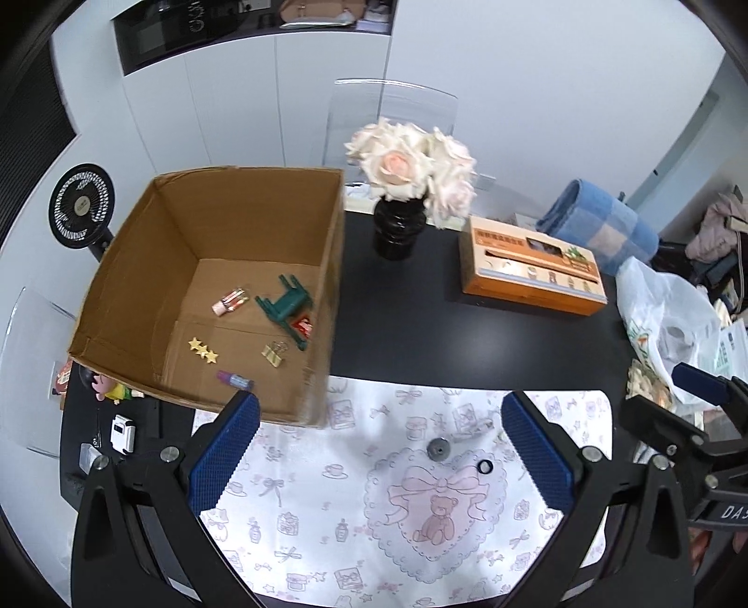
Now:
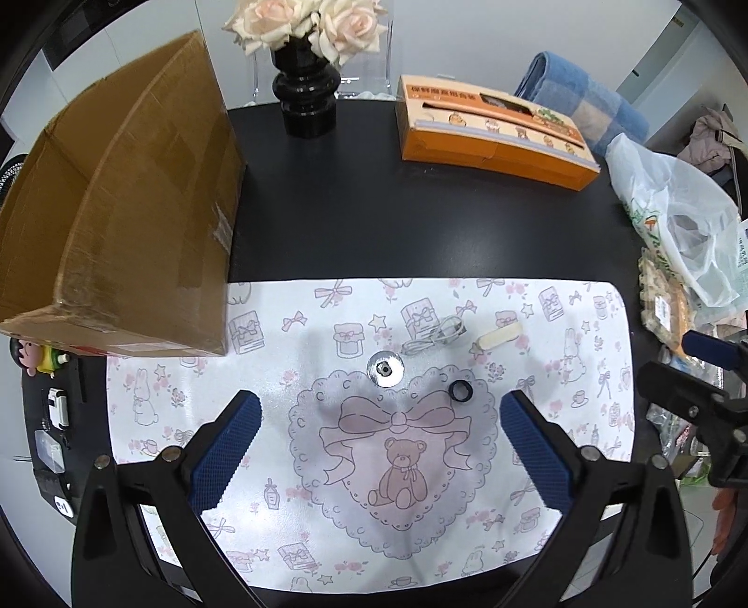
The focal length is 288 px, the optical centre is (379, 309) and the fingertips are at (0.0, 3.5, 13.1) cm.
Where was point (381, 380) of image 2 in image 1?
[434, 456]
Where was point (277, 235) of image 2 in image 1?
[368, 343]
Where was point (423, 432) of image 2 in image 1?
[457, 493]
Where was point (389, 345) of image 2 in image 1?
[442, 434]
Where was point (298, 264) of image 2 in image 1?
[382, 369]
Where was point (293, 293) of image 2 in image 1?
[380, 391]
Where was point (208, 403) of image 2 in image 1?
[300, 461]
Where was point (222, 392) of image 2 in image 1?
[314, 454]
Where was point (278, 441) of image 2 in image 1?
[356, 493]
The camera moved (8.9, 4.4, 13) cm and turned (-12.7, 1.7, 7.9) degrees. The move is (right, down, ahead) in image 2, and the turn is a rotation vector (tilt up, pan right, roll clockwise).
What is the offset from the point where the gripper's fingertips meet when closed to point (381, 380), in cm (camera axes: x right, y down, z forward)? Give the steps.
Same point in image 1: (434, 456)
Lens distortion: too large to triangulate
Estimated depth ≈ 28.3 cm
Right of the camera = (x - centre x) · depth / focal length = (381 - 379) · 28.3 / 288 = 0.2 cm
Down from the camera = (y - centre y) · depth / focal length = (380 - 309) · 28.3 / 288 = 7.0 cm
Offset = (right, down, depth) - fingertips = (0.2, 7.0, 28.3) - (0.0, 3.5, 13.1) = (0.2, 3.5, 15.2) cm
Between the fingers? no
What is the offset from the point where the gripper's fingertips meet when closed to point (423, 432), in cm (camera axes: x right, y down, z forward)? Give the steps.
Same point in image 1: (457, 493)
Lens distortion: too large to triangulate
Estimated depth ≈ 27.6 cm
Right of the camera ≈ 4.5 cm
Down from the camera ≈ 12.7 cm
Offset = (right, down, depth) - fingertips = (4.5, 12.7, 27.6) - (0.0, 3.5, 13.1) = (4.5, 9.2, 14.5) cm
Between the fingers? no
